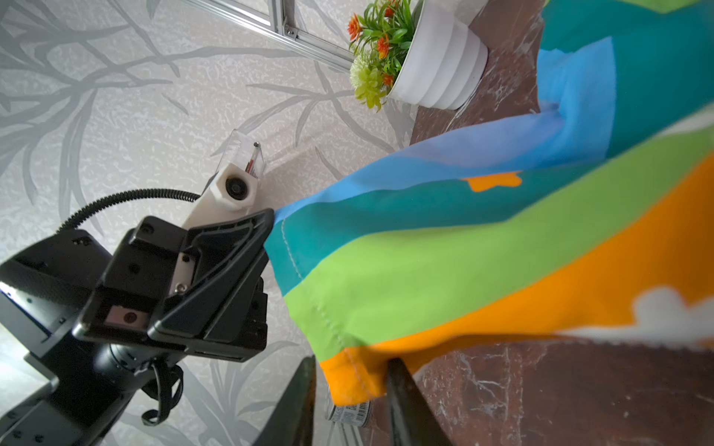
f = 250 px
From the jaws, how far left or right is the white flower pot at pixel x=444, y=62?
right by 13.8cm
How far above or below the gripper's pointing line is the white flower pot in the wrist camera image?
up by 11.9cm
How far should I advance the hand so its fingertips are level with the white flower pot?
34.0cm
